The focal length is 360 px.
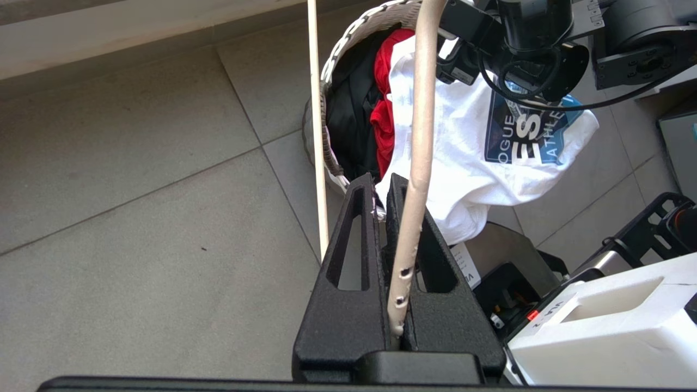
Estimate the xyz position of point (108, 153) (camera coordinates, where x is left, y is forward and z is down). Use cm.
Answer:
(44.9, 65.5, -8.7)

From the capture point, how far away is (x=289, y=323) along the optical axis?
2.533 ft

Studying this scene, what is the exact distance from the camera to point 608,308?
428mm

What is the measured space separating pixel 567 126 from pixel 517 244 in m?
0.291

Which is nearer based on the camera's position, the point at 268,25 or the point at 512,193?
the point at 512,193

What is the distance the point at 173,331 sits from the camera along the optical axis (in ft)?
2.243

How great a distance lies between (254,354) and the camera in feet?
2.433

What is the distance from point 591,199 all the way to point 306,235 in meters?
0.981

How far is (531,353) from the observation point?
42.5cm

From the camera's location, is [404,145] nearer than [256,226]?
Yes

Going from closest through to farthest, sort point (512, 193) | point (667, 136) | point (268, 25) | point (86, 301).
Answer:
point (512, 193) → point (86, 301) → point (268, 25) → point (667, 136)

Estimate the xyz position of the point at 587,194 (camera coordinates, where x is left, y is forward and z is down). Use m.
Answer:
(-0.789, 1.168, -0.019)

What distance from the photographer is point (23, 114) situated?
607mm

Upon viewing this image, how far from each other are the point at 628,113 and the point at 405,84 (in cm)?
120.6

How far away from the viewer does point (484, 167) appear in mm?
482

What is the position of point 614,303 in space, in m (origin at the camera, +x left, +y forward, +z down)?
(-0.317, 0.421, 0.124)

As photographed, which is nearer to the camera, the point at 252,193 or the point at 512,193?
the point at 512,193

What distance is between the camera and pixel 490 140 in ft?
1.596

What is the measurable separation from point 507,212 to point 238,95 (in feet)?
2.591

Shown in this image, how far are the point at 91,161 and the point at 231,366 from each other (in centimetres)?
47.8

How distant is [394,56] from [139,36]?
44.1 cm

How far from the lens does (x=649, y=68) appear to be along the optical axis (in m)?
0.288

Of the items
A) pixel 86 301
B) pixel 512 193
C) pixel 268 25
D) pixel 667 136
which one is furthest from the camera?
pixel 667 136
